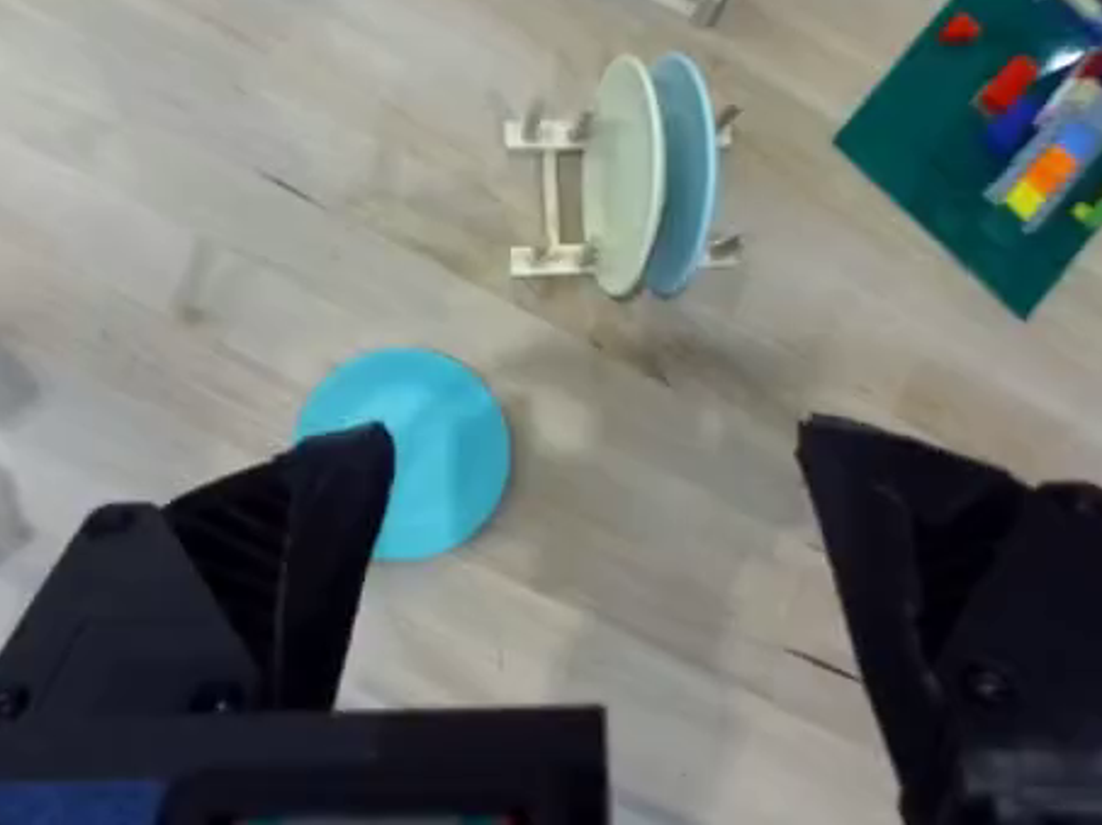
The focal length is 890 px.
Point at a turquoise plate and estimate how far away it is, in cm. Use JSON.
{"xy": [412, 446], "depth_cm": 48.4}
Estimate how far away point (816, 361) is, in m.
0.520
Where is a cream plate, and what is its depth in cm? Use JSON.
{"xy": [626, 174], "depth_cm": 43.7}
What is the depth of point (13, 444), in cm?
46.1
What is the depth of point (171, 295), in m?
0.471
